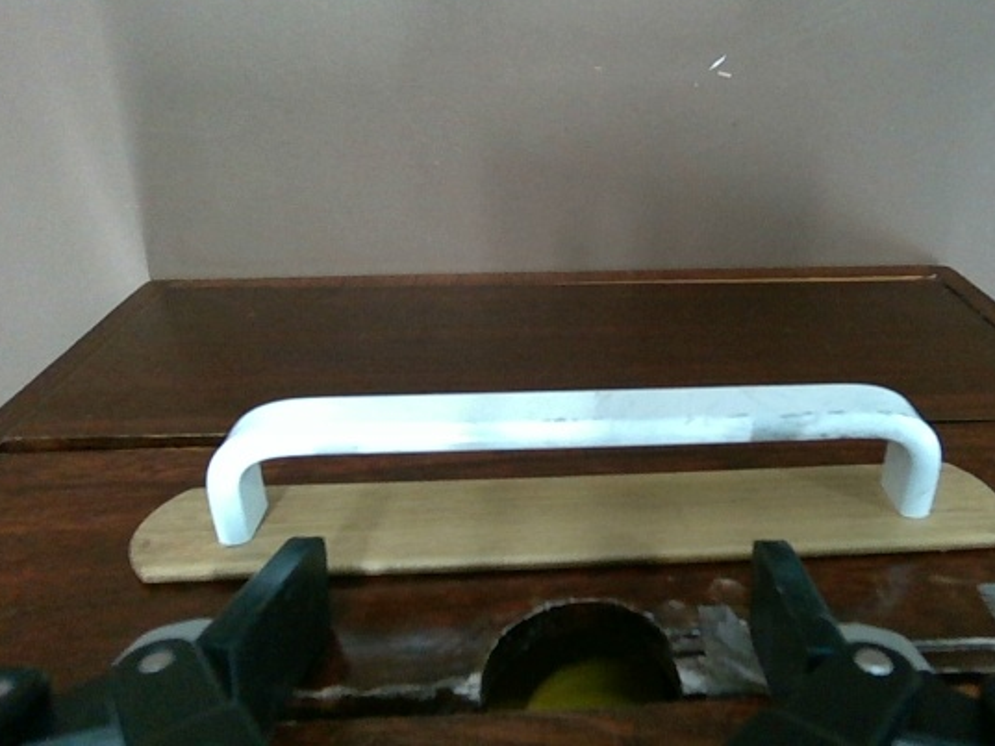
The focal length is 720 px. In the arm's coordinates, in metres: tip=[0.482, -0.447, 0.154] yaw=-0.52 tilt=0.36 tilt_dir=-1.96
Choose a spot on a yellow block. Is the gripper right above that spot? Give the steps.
Yellow block: at (590, 683)
Where the gripper would land: (540, 580)
Error right in the image ≈ 0.010 m
Error up in the image ≈ 0.001 m
Image right, in the arm's axes = (cos(yaw), sin(yaw)) = (cos(-0.52), sin(-0.52)) = (0.868, -0.497)
Image up, in the arm's axes = (-sin(yaw), cos(yaw)) = (0.497, 0.868)
Move = error right × image right + error up × image up = 0.010 × (0.868, -0.497) + 0.001 × (0.497, 0.868) = (0.009, -0.004) m
Goal = tip + move = (0.482, -0.447) + (0.009, -0.004) = (0.491, -0.451) m
Distance to move = √(0.009² + (-0.004)²) = 0.010 m
Lined up (within 0.02 m)? 0.010 < 0.02, so yes
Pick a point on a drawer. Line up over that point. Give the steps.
Drawer: at (545, 347)
Where the gripper would land: (540, 580)
Error right in the image ≈ 0.002 m
Error up in the image ≈ 0.007 m
Image right, in the arm's axes = (cos(yaw), sin(yaw)) = (cos(-0.52), sin(-0.52)) = (0.868, -0.497)
Image up, in the arm's axes = (-sin(yaw), cos(yaw)) = (0.497, 0.868)
Move = error right × image right + error up × image up = 0.002 × (0.868, -0.497) + 0.007 × (0.497, 0.868) = (0.005, 0.005) m
Goal = tip + move = (0.482, -0.447) + (0.005, 0.005) = (0.487, -0.442) m
Distance to move = √(0.005² + 0.005²) = 0.007 m
Lined up before moving (within 0.02 m)? 0.007 < 0.02, so yes
